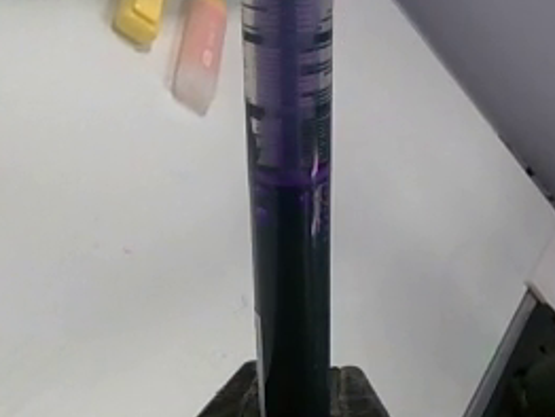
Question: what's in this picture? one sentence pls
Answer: A clear tube-like object with graduation marks and dark purple contents stands between black gripper fingers over a white surface, with a yellow item and a pink item at the top left.

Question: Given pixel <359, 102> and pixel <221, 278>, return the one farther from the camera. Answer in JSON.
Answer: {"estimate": "pixel <359, 102>"}

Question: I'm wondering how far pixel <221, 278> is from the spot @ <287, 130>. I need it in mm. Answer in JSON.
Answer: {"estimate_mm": 326}

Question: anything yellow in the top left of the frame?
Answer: Yes, a yellow item

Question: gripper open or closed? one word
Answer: Closed

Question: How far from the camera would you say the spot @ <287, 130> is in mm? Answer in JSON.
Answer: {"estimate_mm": 92}

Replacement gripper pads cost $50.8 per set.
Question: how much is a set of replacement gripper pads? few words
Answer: $50.8 per set

